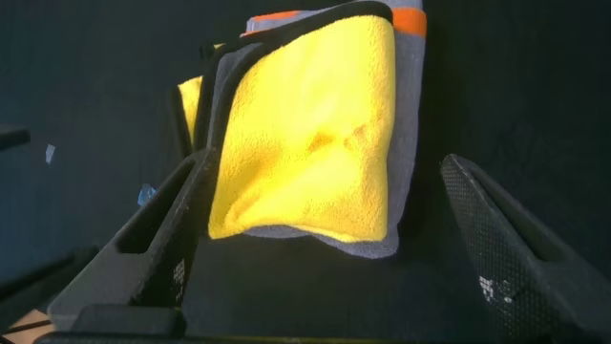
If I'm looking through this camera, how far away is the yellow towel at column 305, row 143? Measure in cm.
19.3 cm.
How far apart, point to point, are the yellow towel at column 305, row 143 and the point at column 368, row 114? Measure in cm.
4.2 cm.
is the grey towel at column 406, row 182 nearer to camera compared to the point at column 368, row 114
No.
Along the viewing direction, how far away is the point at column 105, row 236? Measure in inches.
15.5 in.
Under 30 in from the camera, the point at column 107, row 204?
Yes.
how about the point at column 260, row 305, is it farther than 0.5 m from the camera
No.
